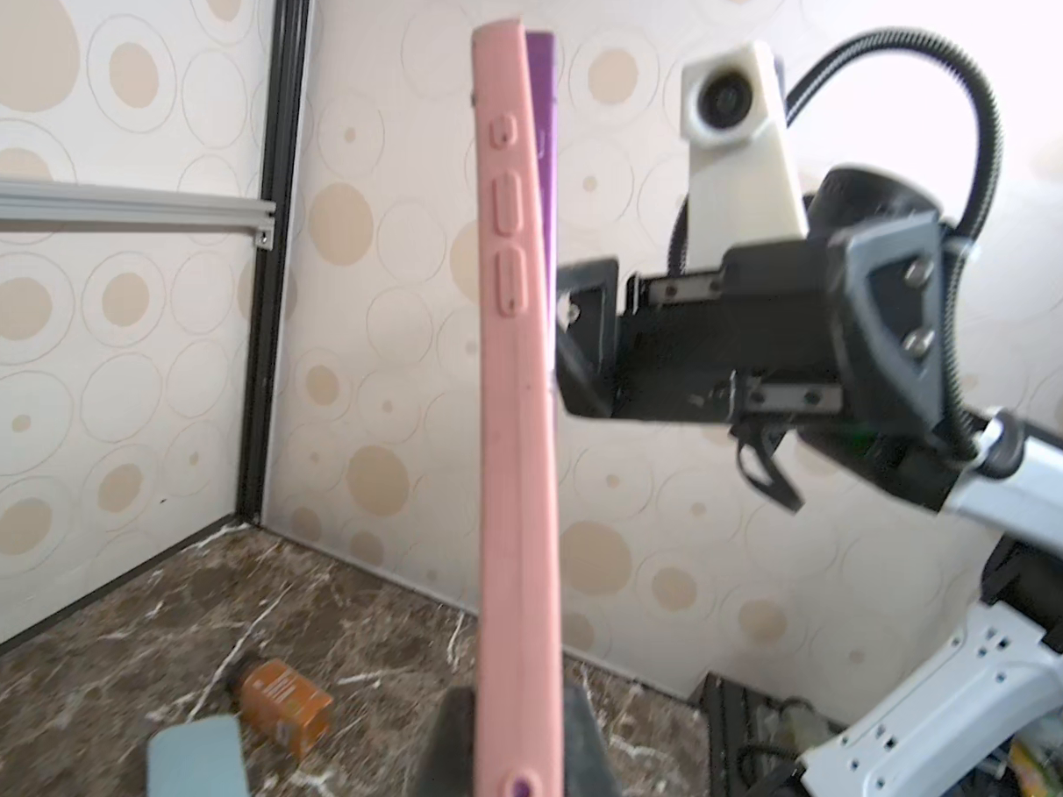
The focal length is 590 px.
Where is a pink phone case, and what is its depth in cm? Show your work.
Location: (517, 403)
Edges: (481, 463), (555, 462)
Apparent size = √((555 − 481)² + (463 − 462)²) = 74 px
Physical size ≈ 1.0 cm
Distance from the camera = focal length × physical size / apparent size = 590 × 1.0 / 74 = 8.0 cm
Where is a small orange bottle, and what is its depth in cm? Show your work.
Location: (281, 700)
Edges: (238, 677), (324, 734)
Apparent size = √((324 − 238)² + (734 − 677)²) = 103 px
Physical size ≈ 9.8 cm
Distance from the camera = focal length × physical size / apparent size = 590 × 9.8 / 103 = 56.1 cm
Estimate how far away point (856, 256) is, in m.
0.154
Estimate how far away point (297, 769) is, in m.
0.543
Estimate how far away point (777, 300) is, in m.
0.231
